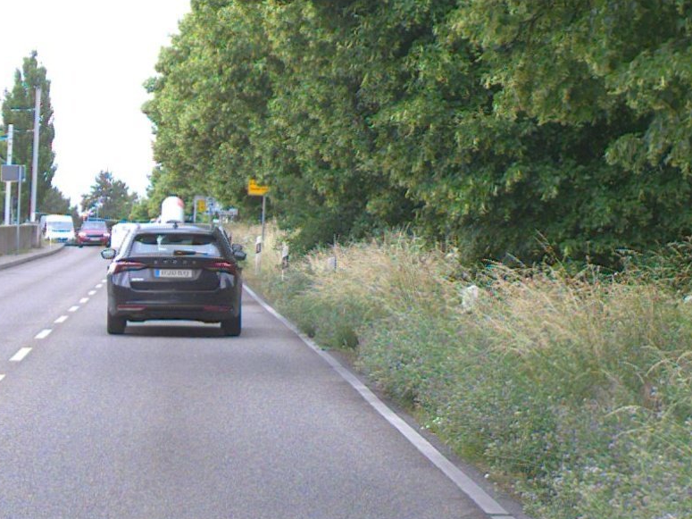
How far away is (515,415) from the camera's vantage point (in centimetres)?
1895

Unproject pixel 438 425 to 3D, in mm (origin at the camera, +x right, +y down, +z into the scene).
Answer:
(712, 1262, 23487)

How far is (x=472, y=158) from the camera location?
30.0 m

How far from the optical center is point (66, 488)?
1723 centimetres

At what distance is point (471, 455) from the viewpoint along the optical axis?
67.0 feet

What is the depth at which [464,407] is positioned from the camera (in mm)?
21970

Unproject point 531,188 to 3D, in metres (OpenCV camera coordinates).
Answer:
(1.78, -0.68, 29.45)

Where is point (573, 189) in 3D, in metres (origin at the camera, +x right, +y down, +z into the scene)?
(2.17, -0.66, 29.32)

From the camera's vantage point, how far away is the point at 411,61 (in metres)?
30.2

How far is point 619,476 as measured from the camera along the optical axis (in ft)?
46.0

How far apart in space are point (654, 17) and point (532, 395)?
3.29 m

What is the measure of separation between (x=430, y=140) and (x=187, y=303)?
8.44 metres

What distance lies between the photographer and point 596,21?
18614 millimetres

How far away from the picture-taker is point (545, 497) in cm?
1674
